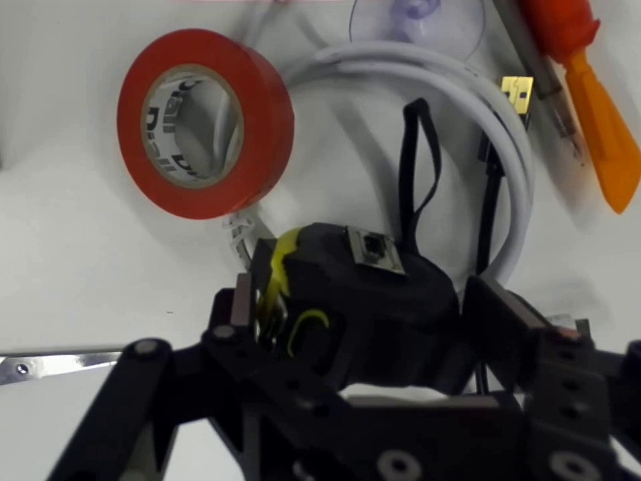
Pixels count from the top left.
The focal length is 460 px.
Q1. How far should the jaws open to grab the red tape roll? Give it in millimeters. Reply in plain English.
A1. To fit around the red tape roll, the fingers should spread 67 mm.

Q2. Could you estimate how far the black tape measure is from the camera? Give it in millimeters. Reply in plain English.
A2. The black tape measure has a depth from the camera of 144 mm.

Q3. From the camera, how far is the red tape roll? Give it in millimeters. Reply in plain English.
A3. From the look of it, the red tape roll is 154 mm from the camera.

